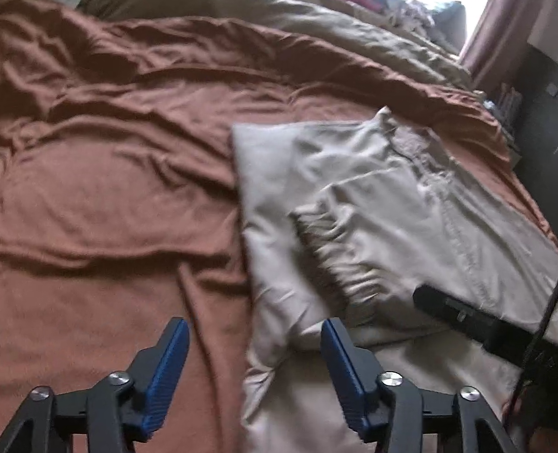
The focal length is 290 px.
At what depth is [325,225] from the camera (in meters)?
0.262

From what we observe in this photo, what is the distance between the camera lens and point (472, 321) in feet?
0.558

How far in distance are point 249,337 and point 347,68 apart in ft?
1.942

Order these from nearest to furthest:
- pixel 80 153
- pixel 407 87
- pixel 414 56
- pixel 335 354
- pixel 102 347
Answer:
pixel 335 354, pixel 102 347, pixel 80 153, pixel 407 87, pixel 414 56

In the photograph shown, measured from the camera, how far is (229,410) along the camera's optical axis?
15.2 centimetres

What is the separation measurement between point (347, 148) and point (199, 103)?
0.744 feet

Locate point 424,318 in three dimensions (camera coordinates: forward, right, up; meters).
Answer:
(0.215, 0.129, -0.078)

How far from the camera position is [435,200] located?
1.241ft

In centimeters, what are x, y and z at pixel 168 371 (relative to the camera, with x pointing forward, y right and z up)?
(8.3, -3.7, -5.0)

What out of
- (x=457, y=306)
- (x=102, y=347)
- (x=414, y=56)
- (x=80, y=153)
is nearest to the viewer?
(x=102, y=347)

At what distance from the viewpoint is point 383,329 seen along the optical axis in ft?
0.669

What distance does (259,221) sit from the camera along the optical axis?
0.804ft

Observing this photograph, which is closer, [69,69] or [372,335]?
[372,335]

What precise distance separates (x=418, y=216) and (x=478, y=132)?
589mm

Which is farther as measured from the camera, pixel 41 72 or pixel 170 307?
pixel 41 72

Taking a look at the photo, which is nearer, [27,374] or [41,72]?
[27,374]

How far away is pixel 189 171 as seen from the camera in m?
0.279

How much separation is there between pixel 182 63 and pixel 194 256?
0.405 meters

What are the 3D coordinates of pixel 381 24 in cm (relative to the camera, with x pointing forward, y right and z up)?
(113.5, 55.7, 105.6)

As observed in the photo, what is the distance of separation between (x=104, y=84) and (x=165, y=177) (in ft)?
0.841

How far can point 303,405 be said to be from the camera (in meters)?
0.162

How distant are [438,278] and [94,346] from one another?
331 mm

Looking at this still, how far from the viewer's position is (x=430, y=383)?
7.42 inches
